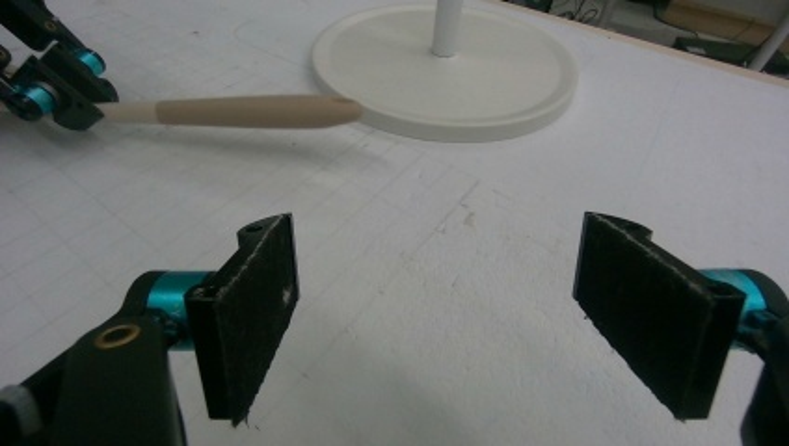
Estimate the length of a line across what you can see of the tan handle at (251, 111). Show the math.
True size ≈ 14.8 cm
Opposite edges: (103, 111), (360, 111)
Apparent size = 360 - 103 = 257 px
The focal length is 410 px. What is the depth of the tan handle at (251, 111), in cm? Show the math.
Depth = focal length × true size / apparent size = 410 × 14.8 / 257 = 23.6 cm
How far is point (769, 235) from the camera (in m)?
0.214
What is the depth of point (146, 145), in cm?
24.5
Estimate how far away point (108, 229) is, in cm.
20.0
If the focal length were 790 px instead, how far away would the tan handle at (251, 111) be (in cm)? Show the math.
Depth = focal length × true size / apparent size = 790 × 14.8 / 257 = 45.5 cm
